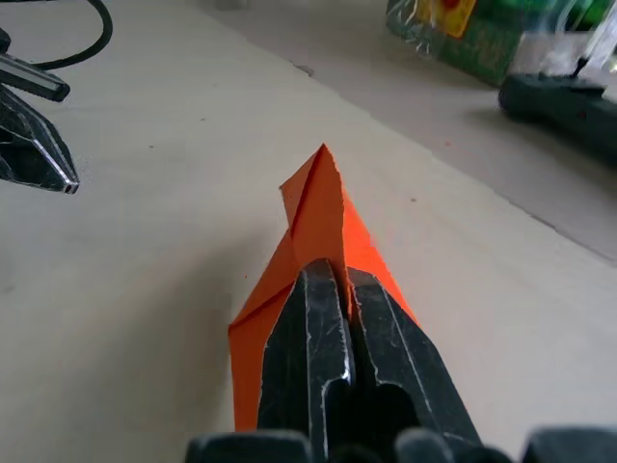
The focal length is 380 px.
Operator: Which is more close to camera, the spot at pixel (x=448, y=376) or the spot at pixel (x=336, y=195)?
Robot: The spot at pixel (x=448, y=376).
Operator: Which one is more distant from the lens: the spot at pixel (x=21, y=429) or the spot at pixel (x=531, y=79)?
Robot: The spot at pixel (x=531, y=79).
Operator: Is the spot at pixel (x=292, y=310) or is the spot at pixel (x=546, y=261) the farther one from the camera?
Robot: The spot at pixel (x=546, y=261).
Operator: Can you tell if the spot at pixel (x=547, y=249) is more than 3 inches away from the camera? (Y/N)
Robot: Y.
Operator: Report the point-to-point distance between the spot at pixel (x=21, y=429) and the spot at pixel (x=292, y=310).
Robot: 4.7 inches.
Operator: Say how far the spot at pixel (x=531, y=79) is from the spot at pixel (x=546, y=261).
Robot: 8.0 inches.
